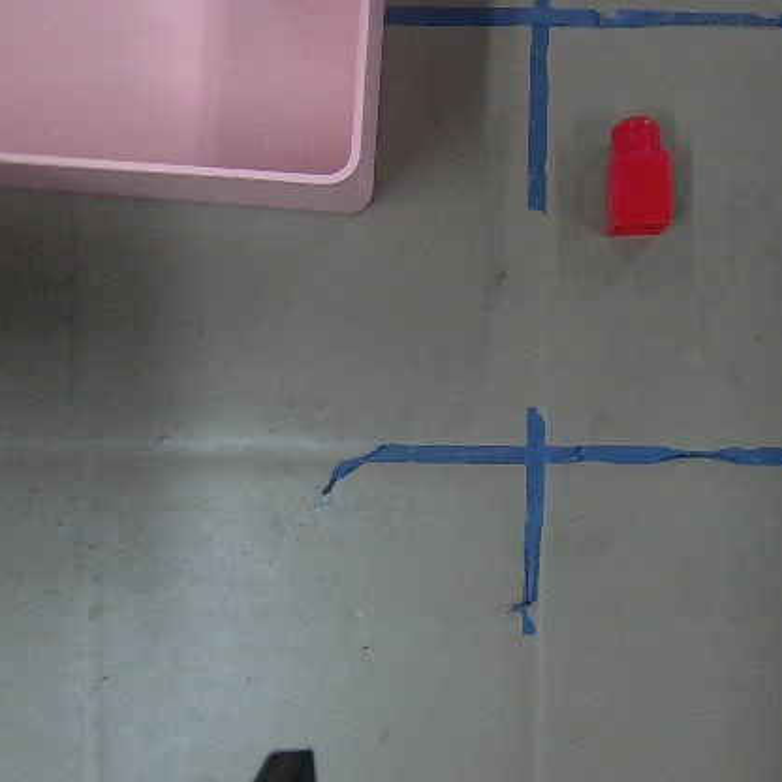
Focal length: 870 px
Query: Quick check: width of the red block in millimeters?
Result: 33
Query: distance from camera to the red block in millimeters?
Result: 453
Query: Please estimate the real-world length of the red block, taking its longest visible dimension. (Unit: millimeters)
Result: 62
